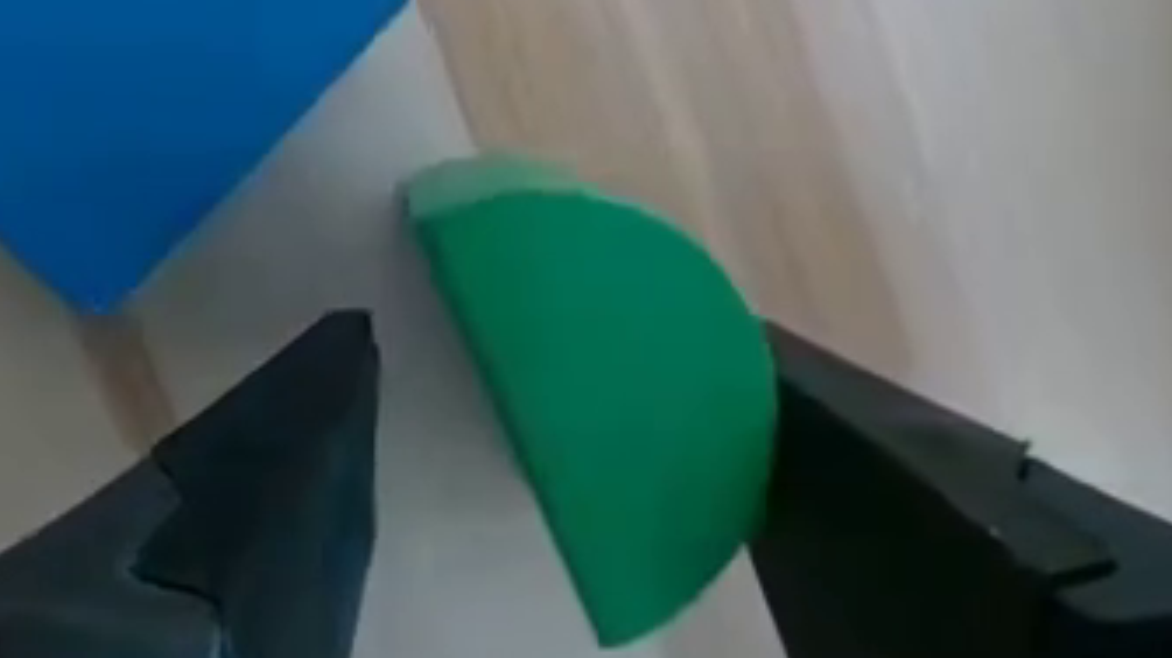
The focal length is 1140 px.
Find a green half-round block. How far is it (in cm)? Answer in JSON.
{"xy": [606, 376], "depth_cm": 8.5}
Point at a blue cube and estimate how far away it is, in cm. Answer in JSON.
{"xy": [124, 19], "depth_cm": 9.0}
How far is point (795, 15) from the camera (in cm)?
11.5
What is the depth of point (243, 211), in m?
0.11
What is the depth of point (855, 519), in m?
0.08
